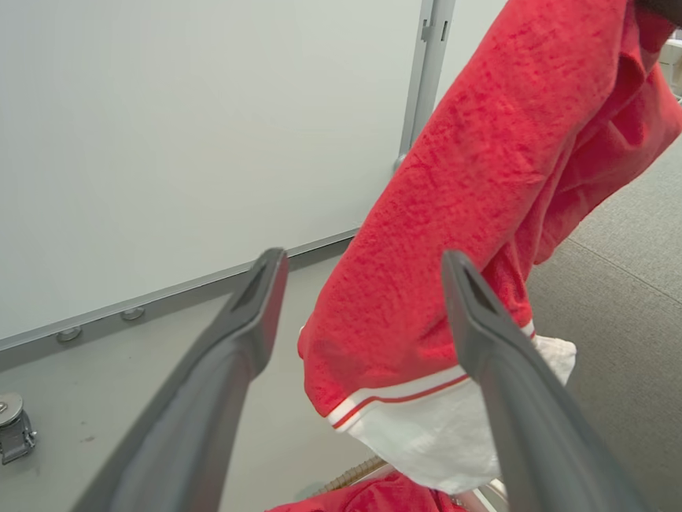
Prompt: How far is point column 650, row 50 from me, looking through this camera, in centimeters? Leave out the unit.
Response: 14.7

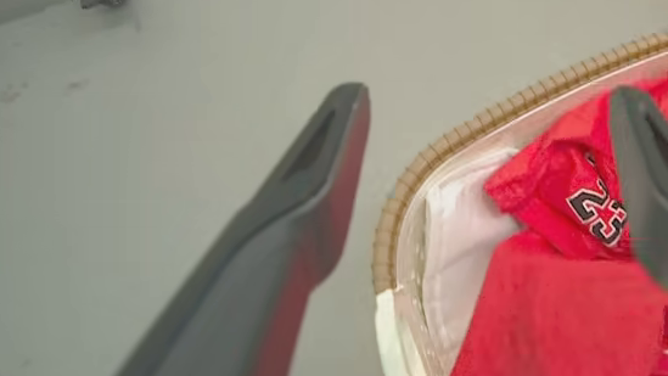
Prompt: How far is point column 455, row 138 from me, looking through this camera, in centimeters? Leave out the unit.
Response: 29.7

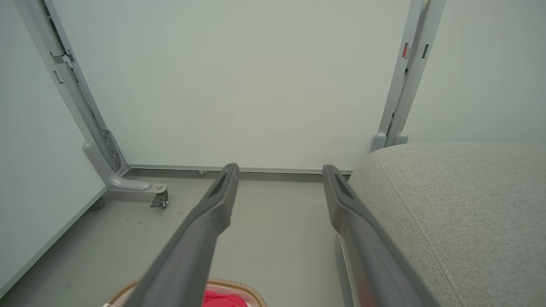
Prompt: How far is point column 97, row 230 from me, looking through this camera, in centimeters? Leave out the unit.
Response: 67.4

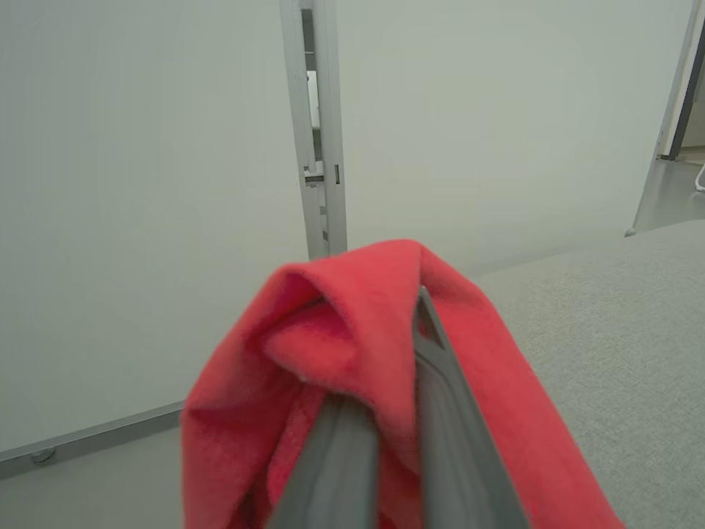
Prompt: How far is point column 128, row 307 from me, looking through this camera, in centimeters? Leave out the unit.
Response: 64.3

